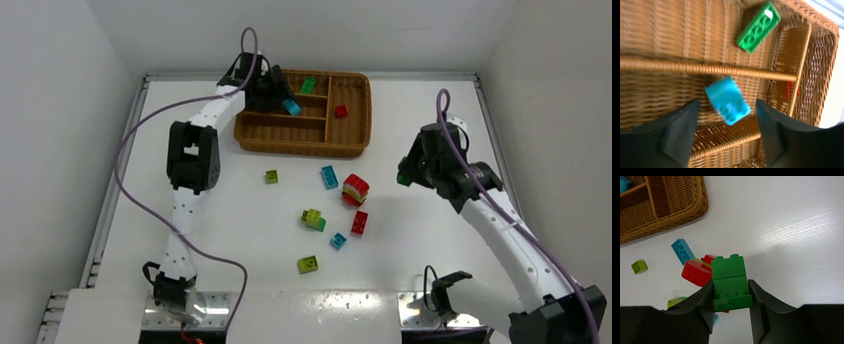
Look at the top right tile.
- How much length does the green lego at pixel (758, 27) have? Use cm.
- It comes to about 6.6 cm.
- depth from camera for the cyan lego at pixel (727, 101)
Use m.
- 0.155 m from the camera.
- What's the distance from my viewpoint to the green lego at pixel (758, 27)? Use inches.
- Somewhere near 7.1 in.
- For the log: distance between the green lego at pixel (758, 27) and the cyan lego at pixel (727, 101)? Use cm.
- approx 10.5 cm
